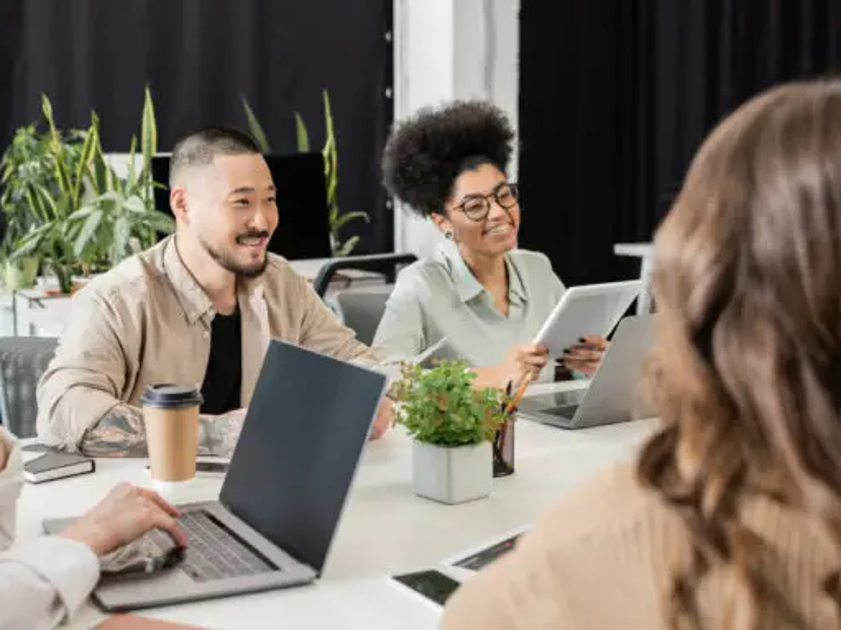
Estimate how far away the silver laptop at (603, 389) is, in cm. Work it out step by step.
Edges: (523, 418), (653, 315)
Actual size across the view ≈ 29.3 cm
Apparent size = √((653 − 523)² + (418 − 315)²) = 166 px
Focal length ≈ 1160 px
Depth = focal length × actual size / apparent size = 1160 × 29.3 / 166 = 204.7 cm
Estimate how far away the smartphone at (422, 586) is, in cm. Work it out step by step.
Edges: (394, 575), (445, 604)
Actual size across the view ≈ 6.5 cm
Apparent size = √((445 − 394)² + (604 − 575)²) = 59 px
Depth = focal length × actual size / apparent size = 1160 × 6.5 / 59 = 127.8 cm
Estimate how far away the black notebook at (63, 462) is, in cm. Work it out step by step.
Edges: (22, 468), (94, 460)
Actual size across the view ≈ 11.3 cm
Apparent size = √((94 − 22)² + (468 − 460)²) = 72 px
Depth = focal length × actual size / apparent size = 1160 × 11.3 / 72 = 182.1 cm
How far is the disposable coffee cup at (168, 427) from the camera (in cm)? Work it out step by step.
Edges: (172, 384), (172, 483)
Actual size across the view ≈ 14.6 cm
Apparent size = 483 − 384 = 99 px
Depth = focal length × actual size / apparent size = 1160 × 14.6 / 99 = 171.1 cm
